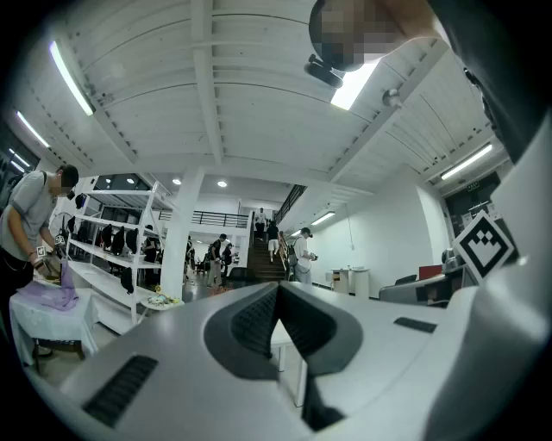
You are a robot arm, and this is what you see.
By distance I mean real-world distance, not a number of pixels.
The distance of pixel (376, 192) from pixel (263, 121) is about 106.6 inches.
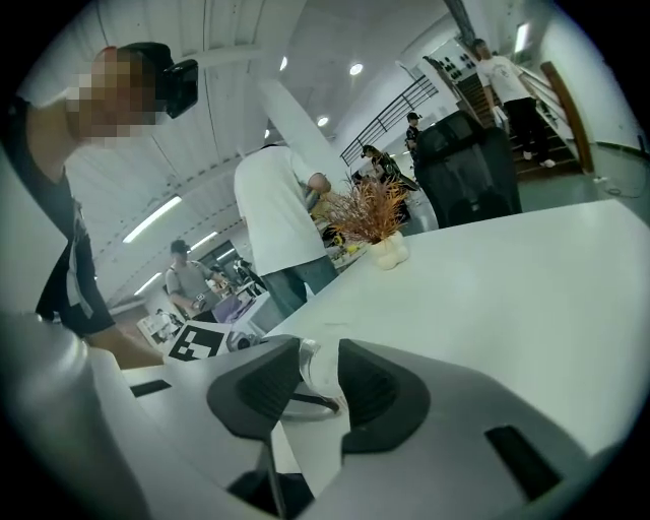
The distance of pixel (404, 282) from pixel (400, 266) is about 3.0 inches.
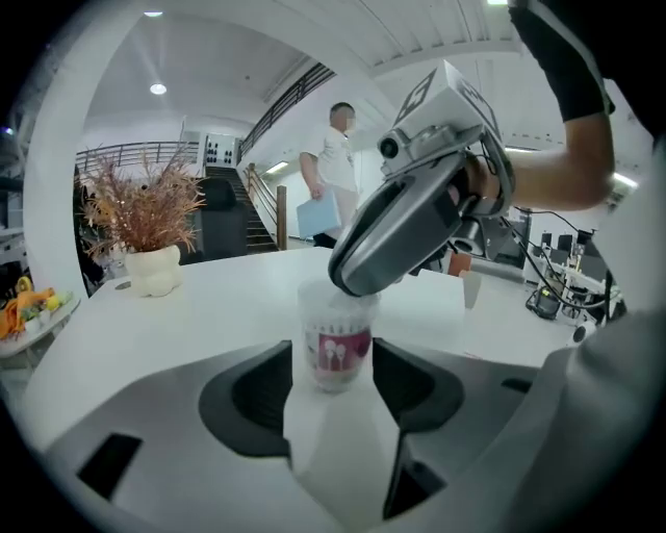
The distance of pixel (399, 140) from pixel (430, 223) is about 3.6 inches.
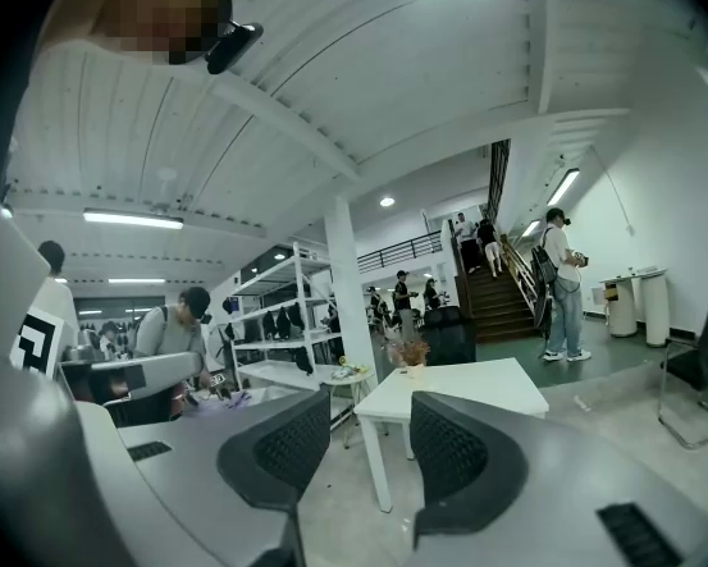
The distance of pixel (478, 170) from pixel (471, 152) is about 27.2 inches.
